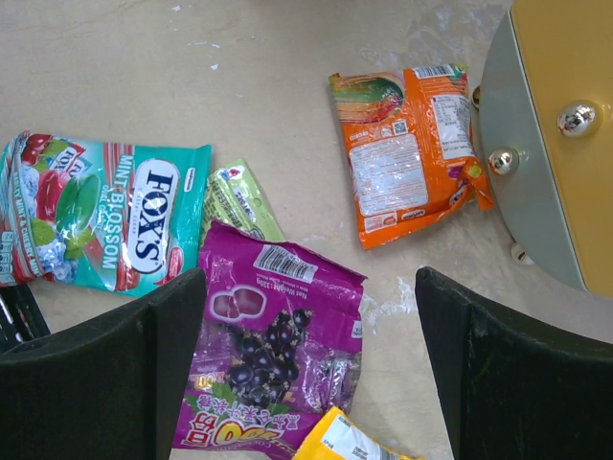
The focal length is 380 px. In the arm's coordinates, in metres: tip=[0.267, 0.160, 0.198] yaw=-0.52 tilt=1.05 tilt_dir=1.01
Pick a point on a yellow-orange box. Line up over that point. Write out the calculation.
Yellow-orange box: at (349, 443)
Where the gripper would land: (299, 284)
Gap right in the image ≈ 0.036 m
Gap up in the image ≈ -0.111 m
Image right, in the arm's axes = (cos(yaw), sin(yaw)) = (cos(-0.52), sin(-0.52)) = (0.868, -0.497)
Image up, in the arm's axes = (-sin(yaw), cos(yaw)) = (0.497, 0.868)
Move = gap right × image right + gap up × image up = 0.036 × (0.868, -0.497) + (-0.111) × (0.497, 0.868) = (-0.024, -0.114) m
Goal = tip + move = (0.267, 0.160) + (-0.024, -0.114) = (0.243, 0.046) m
Distance to move = √((-0.024)² + (-0.114)²) = 0.116 m
Lined up already (within 0.02 m)? 0.116 ≥ 0.02, so no
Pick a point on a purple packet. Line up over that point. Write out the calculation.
Purple packet: at (273, 364)
Where the gripper would land: (299, 284)
Gap right in the image ≈ -0.017 m
Gap up in the image ≈ -0.055 m
Image right, in the arm's axes = (cos(yaw), sin(yaw)) = (cos(-0.52), sin(-0.52)) = (0.868, -0.497)
Image up, in the arm's axes = (-sin(yaw), cos(yaw)) = (0.497, 0.868)
Move = gap right × image right + gap up × image up = -0.017 × (0.868, -0.497) + (-0.055) × (0.497, 0.868) = (-0.042, -0.039) m
Goal = tip + move = (0.267, 0.160) + (-0.042, -0.039) = (0.225, 0.121) m
Distance to move = √((-0.042)² + (-0.039)²) = 0.057 m
Lined up already (within 0.02 m)? 0.057 ≥ 0.02, so no
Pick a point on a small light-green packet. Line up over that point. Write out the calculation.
Small light-green packet: at (238, 201)
Where the gripper would land: (299, 284)
Gap right in the image ≈ -0.051 m
Gap up in the image ≈ 0.073 m
Image right, in the arm's axes = (cos(yaw), sin(yaw)) = (cos(-0.52), sin(-0.52)) = (0.868, -0.497)
Image up, in the arm's axes = (-sin(yaw), cos(yaw)) = (0.497, 0.868)
Move = gap right × image right + gap up × image up = -0.051 × (0.868, -0.497) + 0.073 × (0.497, 0.868) = (-0.008, 0.089) m
Goal = tip + move = (0.267, 0.160) + (-0.008, 0.089) = (0.259, 0.249) m
Distance to move = √((-0.008)² + 0.089²) = 0.089 m
Lined up already (within 0.02 m)? 0.089 ≥ 0.02, so no
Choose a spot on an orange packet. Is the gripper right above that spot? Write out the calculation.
Orange packet: at (412, 163)
Where the gripper would land: (299, 284)
Gap right in the image ≈ 0.098 m
Gap up in the image ≈ 0.105 m
Image right, in the arm's axes = (cos(yaw), sin(yaw)) = (cos(-0.52), sin(-0.52)) = (0.868, -0.497)
Image up, in the arm's axes = (-sin(yaw), cos(yaw)) = (0.497, 0.868)
Move = gap right × image right + gap up × image up = 0.098 × (0.868, -0.497) + 0.105 × (0.497, 0.868) = (0.137, 0.042) m
Goal = tip + move = (0.267, 0.160) + (0.137, 0.042) = (0.404, 0.202) m
Distance to move = √(0.137² + 0.042²) = 0.143 m
Lined up (within 0.02 m)? 0.143 ≥ 0.02, so no
